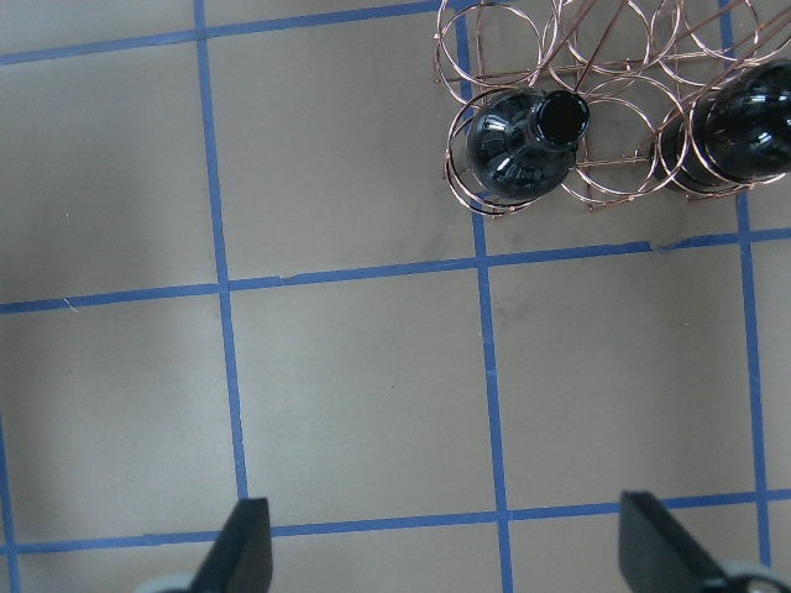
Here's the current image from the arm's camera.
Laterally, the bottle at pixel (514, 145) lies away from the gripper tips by 6cm to the right.
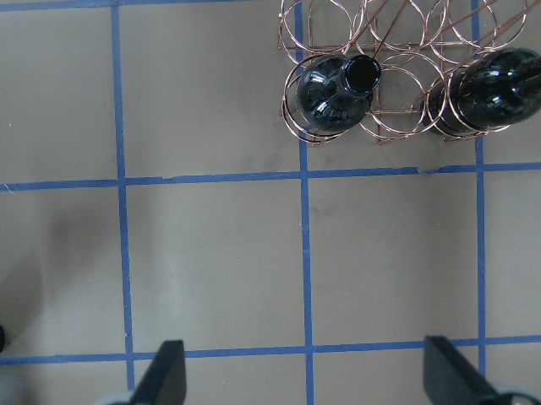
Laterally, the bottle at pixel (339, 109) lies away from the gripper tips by 5cm to the right.
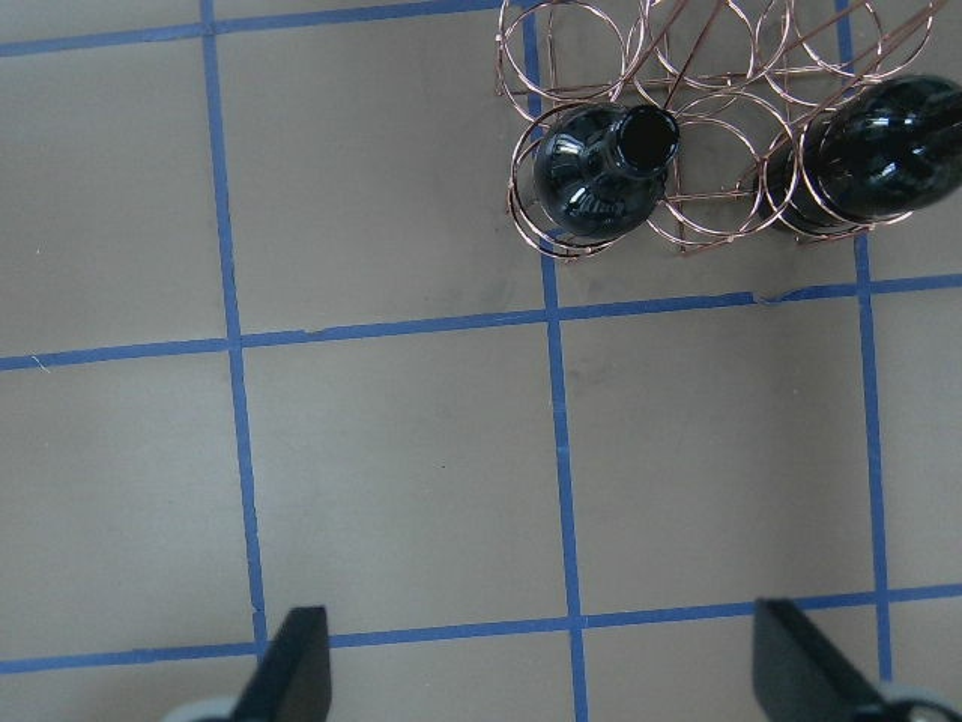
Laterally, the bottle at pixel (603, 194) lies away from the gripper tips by 5cm to the right.
